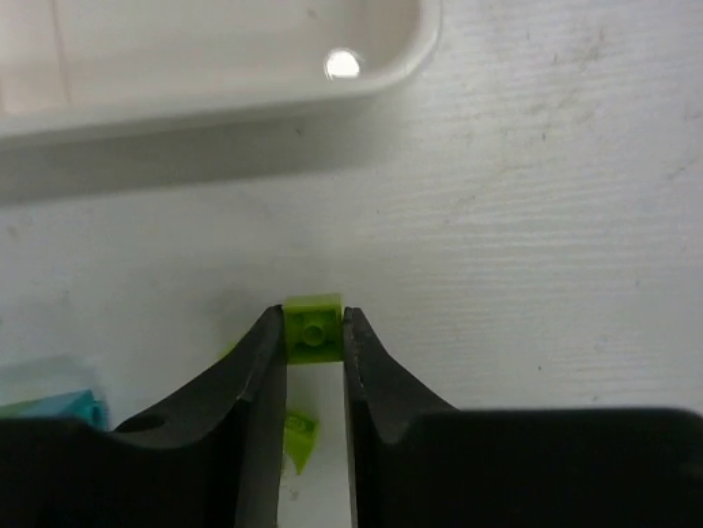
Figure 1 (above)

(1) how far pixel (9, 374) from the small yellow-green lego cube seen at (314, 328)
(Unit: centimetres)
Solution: 12.0 centimeters
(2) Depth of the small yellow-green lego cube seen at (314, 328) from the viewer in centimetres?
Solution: Somewhere near 14.7 centimeters.
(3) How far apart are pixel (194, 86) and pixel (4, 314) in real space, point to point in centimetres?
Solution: Around 10.4 centimeters.
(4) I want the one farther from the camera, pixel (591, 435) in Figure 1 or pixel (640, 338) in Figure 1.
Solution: The more distant is pixel (640, 338) in Figure 1.
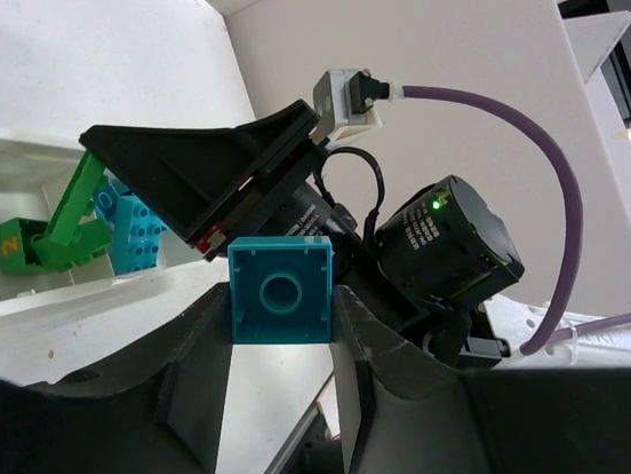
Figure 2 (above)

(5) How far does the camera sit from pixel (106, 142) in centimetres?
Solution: That's 23.3 centimeters.
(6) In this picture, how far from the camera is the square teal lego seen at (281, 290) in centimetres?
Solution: Somewhere near 14.5 centimeters.
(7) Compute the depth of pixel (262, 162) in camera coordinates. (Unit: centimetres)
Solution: Roughly 23.8 centimeters from the viewpoint.
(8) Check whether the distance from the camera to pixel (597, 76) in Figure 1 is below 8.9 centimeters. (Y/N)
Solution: N
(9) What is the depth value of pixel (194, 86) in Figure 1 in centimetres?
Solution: About 16.8 centimeters from the camera.
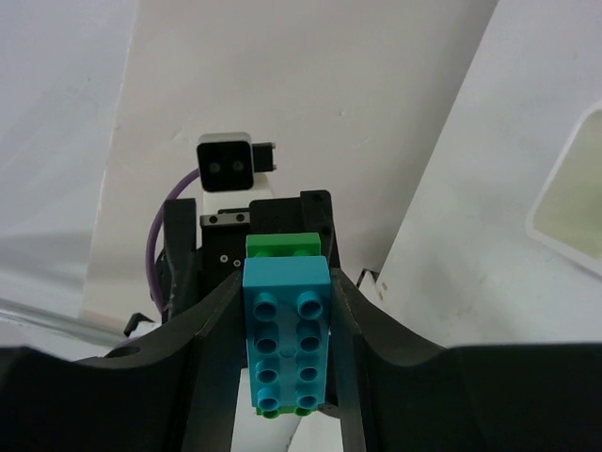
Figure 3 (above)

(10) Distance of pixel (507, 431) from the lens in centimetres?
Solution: That's 2.9 centimeters.
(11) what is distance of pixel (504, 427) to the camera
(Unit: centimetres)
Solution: Pixel (504, 427) sits about 3.0 centimeters away.
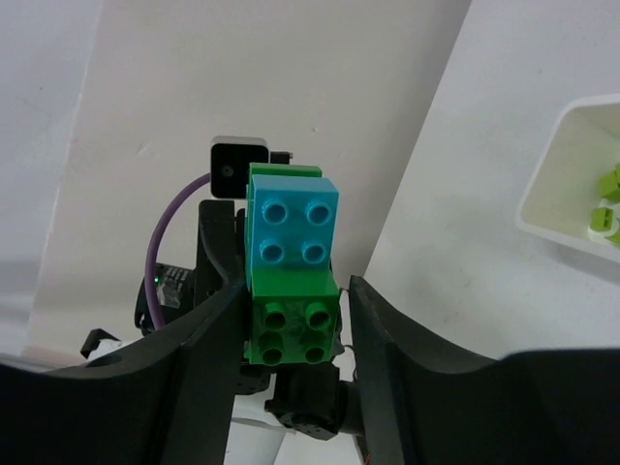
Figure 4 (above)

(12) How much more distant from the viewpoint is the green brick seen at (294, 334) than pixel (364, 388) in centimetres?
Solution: That's about 2.5 centimeters.
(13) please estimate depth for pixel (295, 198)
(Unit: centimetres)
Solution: Estimated at 12.9 centimeters.
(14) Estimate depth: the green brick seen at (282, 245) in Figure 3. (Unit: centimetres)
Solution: Roughly 15.8 centimeters from the viewpoint.
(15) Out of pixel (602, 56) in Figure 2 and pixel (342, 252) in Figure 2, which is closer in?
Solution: Pixel (342, 252) in Figure 2 is closer.
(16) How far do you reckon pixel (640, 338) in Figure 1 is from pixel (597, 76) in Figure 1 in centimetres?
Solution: Straight line: 8.4 centimeters.
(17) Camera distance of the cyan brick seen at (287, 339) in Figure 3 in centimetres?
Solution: The cyan brick seen at (287, 339) in Figure 3 sits about 14.0 centimeters away.
